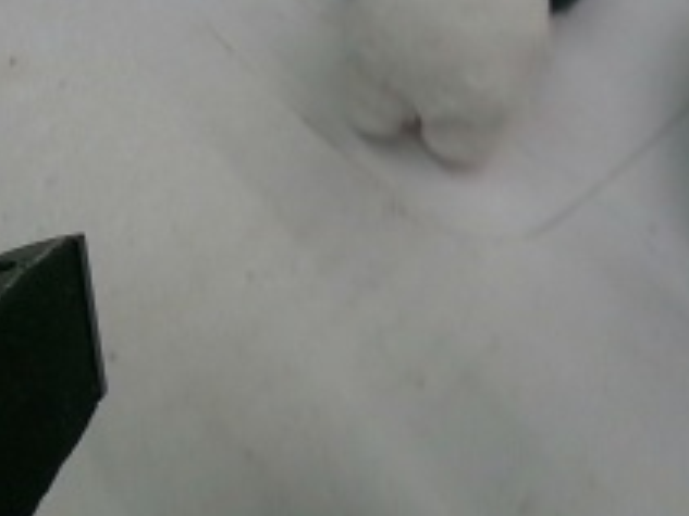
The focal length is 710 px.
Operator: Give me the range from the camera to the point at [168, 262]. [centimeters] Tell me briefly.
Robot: Maybe 18.4 cm.
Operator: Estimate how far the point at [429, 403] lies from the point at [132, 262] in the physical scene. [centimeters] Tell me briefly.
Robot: Somewhere around 8.4 cm.
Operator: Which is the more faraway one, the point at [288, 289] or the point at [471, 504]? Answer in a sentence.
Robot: The more distant is the point at [288, 289].
